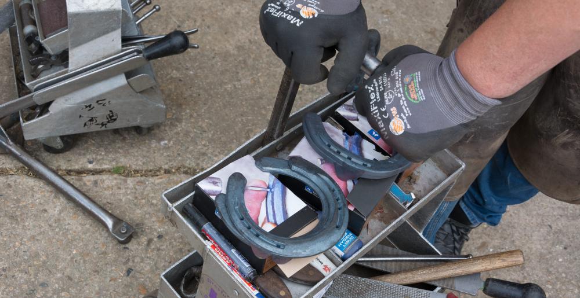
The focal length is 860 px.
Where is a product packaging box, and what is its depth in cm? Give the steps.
Location: (258, 205)
Edge pixels: (202, 180), (312, 257)
Size in pixels = √((312 − 202)² + (257 − 180)²) = 134 px
Actual size ≈ 14.5 cm
Distance = focal length × actual size ÷ size in pixels = 860 × 14.5 ÷ 134 = 93.1 cm
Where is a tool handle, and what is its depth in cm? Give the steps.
Location: (456, 268)
Edge pixels: (373, 279), (523, 257)
Size in pixels = √((523 − 373)² + (279 − 257)²) = 152 px
Actual size ≈ 19.0 cm
Distance = focal length × actual size ÷ size in pixels = 860 × 19.0 ÷ 152 = 107.5 cm
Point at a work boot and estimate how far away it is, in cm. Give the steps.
Location: (452, 237)
Edge pixels: (439, 251), (463, 224)
Size in pixels = √((463 − 439)² + (251 − 224)²) = 36 px
Actual size ≈ 5.9 cm
Distance = focal length × actual size ÷ size in pixels = 860 × 5.9 ÷ 36 = 140.9 cm
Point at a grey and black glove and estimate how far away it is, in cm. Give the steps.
Location: (420, 102)
Edge pixels: (359, 89), (499, 103)
Size in pixels = √((499 − 359)² + (103 − 89)²) = 141 px
Actual size ≈ 15.5 cm
Distance = focal length × actual size ÷ size in pixels = 860 × 15.5 ÷ 141 = 94.5 cm
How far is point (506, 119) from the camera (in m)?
1.121
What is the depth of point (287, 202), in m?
0.931
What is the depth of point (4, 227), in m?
1.259
